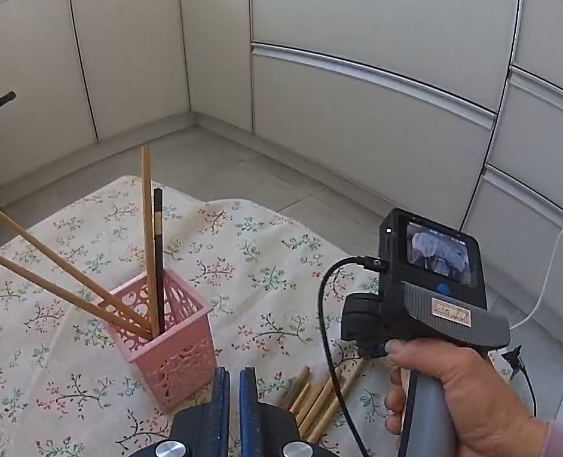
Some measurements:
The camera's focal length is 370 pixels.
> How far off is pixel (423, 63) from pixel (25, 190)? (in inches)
A string stretched from pixel (25, 190) to pixel (423, 63) would measure 49.9 inches.
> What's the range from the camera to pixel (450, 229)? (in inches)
From the lens, pixel (450, 229) is about 11.1 inches away.
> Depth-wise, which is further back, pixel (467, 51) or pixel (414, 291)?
Between pixel (467, 51) and pixel (414, 291), the more distant from the lens is pixel (467, 51).
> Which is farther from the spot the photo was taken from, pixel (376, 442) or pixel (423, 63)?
Comparing how far pixel (376, 442) and pixel (423, 63) are from the camera, the farther is pixel (423, 63).
